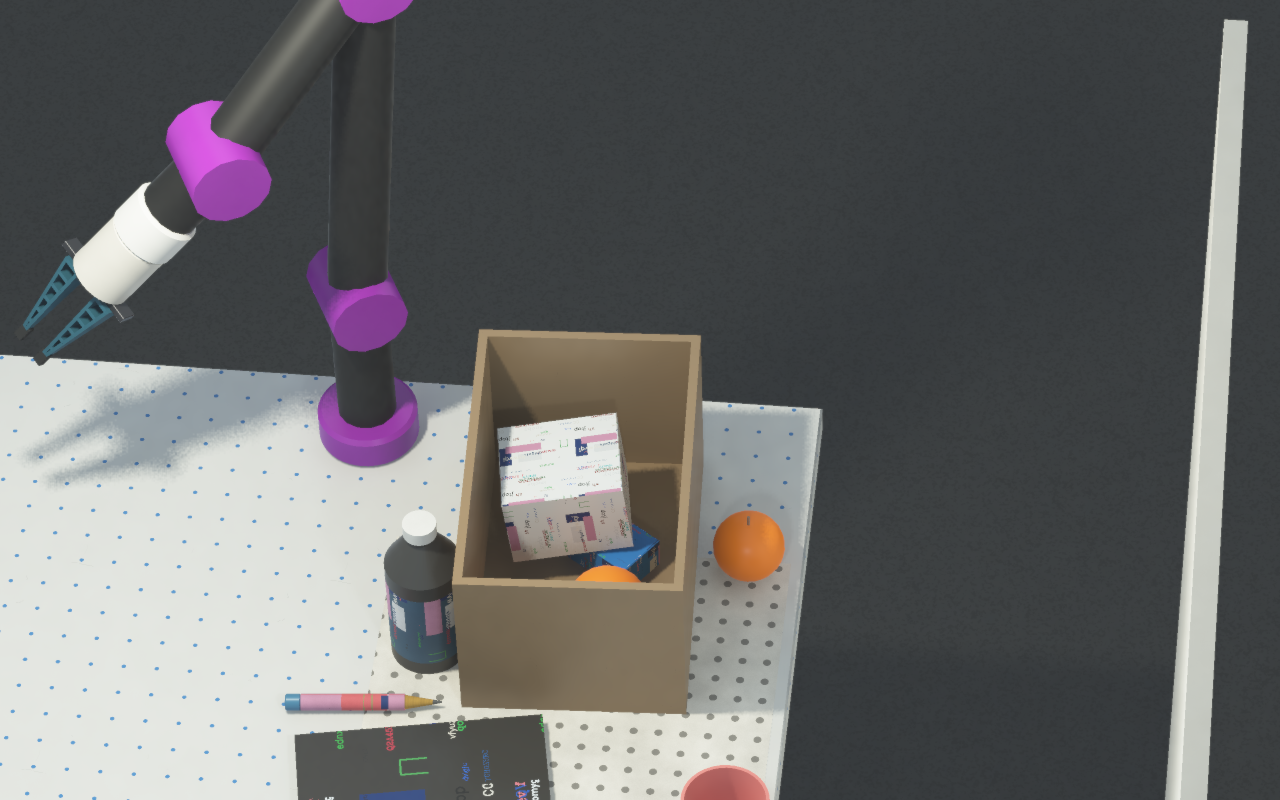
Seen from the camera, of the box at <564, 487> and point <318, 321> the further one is point <318, 321>.
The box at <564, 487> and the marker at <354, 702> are 0.27 meters apart.
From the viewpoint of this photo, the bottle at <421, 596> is 4.81 meters away.
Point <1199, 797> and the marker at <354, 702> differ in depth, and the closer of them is point <1199, 797>.
